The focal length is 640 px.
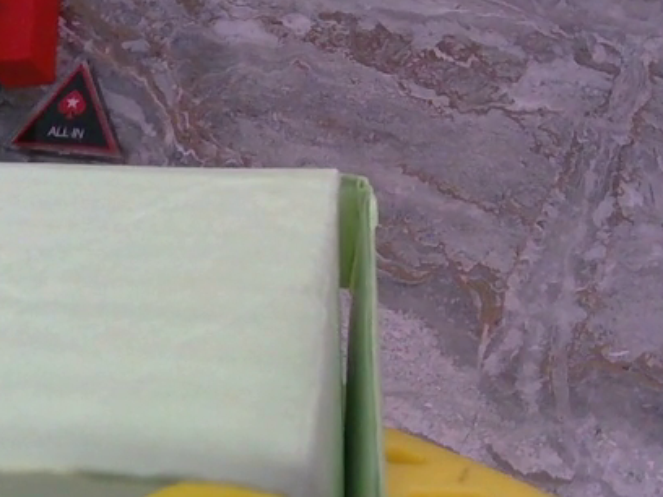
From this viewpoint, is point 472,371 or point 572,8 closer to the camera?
point 472,371

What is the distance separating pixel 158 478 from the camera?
0.07 meters

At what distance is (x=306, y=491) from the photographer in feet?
0.24

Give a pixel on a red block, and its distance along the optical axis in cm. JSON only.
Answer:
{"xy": [18, 23], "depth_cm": 33.4}

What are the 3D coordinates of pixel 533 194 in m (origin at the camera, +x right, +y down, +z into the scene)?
(0.104, -0.028, 0.325)

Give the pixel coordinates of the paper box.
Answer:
(70, 319)

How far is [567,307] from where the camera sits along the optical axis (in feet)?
1.02

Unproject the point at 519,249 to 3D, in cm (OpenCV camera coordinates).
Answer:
(9.4, 0.0, 32.0)

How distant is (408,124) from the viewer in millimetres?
338

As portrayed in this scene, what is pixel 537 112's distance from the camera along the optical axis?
335 mm

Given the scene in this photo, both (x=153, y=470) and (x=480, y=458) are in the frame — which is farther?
(x=480, y=458)

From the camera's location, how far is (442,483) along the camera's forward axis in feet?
0.24

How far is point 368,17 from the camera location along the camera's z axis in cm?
35.5

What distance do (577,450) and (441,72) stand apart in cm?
20.4

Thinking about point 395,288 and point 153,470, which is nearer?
point 153,470

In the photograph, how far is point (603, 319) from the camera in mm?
309

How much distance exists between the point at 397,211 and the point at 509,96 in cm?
8.9

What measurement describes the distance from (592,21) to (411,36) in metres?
0.10

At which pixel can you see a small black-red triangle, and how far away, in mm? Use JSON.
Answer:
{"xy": [67, 124], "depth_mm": 342}
